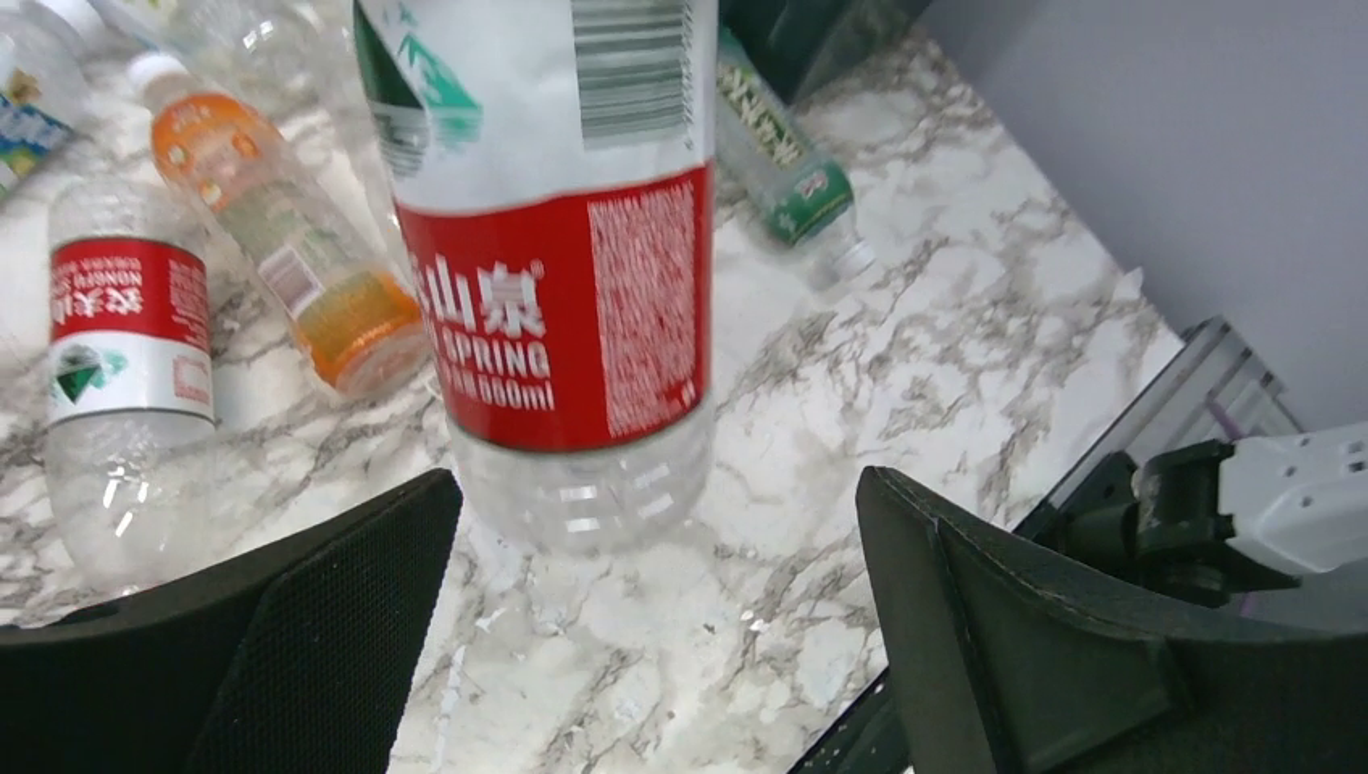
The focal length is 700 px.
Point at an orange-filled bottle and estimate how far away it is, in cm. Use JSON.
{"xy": [225, 160], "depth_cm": 36.5}
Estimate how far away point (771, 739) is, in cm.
41.4
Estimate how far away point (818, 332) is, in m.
0.52
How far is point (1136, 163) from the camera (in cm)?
64.0
